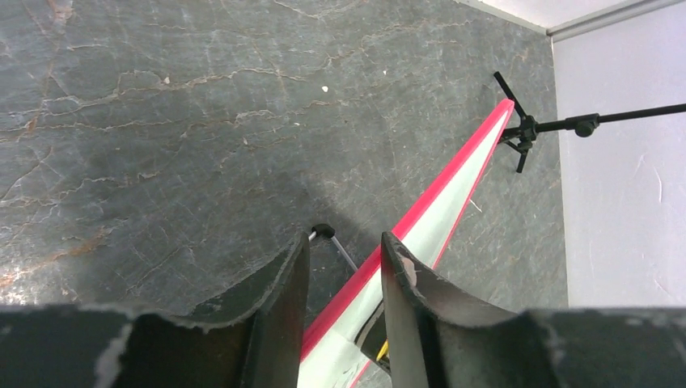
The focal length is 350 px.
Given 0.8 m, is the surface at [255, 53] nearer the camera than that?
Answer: Yes.
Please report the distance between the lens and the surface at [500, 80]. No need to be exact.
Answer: Close to 0.59 m.
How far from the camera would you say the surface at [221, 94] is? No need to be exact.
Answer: Estimated at 0.31 m.
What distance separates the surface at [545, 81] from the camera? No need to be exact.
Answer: 0.74 m from the camera.
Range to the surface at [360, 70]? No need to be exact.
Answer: 0.41 m, roughly.
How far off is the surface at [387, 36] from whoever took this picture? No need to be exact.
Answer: I'd say 0.44 m.
